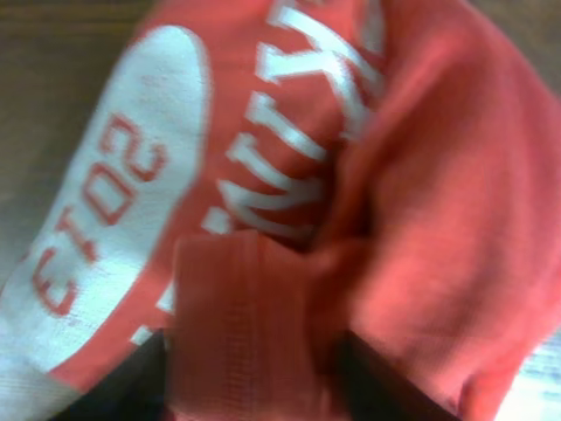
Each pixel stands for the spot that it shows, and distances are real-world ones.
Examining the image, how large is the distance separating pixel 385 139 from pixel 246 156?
0.040 metres

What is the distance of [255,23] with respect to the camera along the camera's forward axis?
0.106m

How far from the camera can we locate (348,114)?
10.0 centimetres

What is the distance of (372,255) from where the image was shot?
88 mm

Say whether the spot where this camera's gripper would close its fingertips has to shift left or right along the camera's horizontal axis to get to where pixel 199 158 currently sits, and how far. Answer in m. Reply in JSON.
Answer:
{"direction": "left", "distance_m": 0.019}

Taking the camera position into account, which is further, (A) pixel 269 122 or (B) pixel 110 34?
(B) pixel 110 34

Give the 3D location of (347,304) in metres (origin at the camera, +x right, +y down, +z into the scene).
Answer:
(0.015, 0.021, 0.084)

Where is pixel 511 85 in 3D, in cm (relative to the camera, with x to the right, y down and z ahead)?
(5.5, -3.0, 9.3)

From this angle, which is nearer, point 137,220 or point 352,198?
point 352,198

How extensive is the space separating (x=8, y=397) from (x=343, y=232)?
0.224 metres

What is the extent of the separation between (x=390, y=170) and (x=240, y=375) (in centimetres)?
5.8

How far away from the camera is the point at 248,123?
11.0 cm

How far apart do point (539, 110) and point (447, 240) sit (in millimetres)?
43

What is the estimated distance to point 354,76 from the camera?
0.322ft

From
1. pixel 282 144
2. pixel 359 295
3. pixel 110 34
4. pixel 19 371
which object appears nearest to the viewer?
pixel 359 295

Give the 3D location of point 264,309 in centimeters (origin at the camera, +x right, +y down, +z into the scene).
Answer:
(-0.4, 2.1, 8.2)

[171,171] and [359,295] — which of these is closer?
[359,295]

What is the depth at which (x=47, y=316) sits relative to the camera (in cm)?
13.9

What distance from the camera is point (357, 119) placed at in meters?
0.099

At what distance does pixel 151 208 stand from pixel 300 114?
5.9cm

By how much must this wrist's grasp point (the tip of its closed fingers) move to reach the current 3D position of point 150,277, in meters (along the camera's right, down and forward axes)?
(-0.037, -0.012, 0.032)

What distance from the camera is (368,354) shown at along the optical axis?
0.079m

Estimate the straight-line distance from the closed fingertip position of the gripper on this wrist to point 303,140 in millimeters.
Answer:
56

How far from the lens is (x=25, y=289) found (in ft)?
0.467

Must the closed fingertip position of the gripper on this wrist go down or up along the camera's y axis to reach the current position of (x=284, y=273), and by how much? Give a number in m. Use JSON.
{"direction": "up", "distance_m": 0.021}

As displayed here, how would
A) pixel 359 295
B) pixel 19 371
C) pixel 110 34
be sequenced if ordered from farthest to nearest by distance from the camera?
pixel 19 371 → pixel 110 34 → pixel 359 295

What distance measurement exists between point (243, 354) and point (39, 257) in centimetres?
10.9
